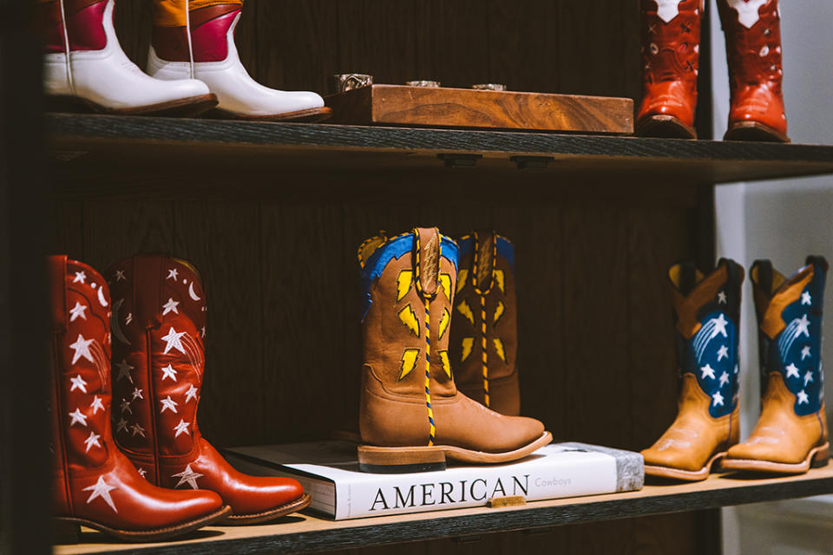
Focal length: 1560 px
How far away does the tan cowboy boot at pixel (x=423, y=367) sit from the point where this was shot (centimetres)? 187 cm.
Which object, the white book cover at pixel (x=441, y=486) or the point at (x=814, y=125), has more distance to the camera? The point at (x=814, y=125).
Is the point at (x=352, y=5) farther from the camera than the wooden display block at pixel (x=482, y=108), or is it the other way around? The point at (x=352, y=5).
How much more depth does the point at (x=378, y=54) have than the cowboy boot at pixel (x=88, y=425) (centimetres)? 48 cm.
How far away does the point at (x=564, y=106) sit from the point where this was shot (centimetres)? 191 cm.
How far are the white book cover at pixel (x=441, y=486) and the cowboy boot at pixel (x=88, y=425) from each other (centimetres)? 42 cm.
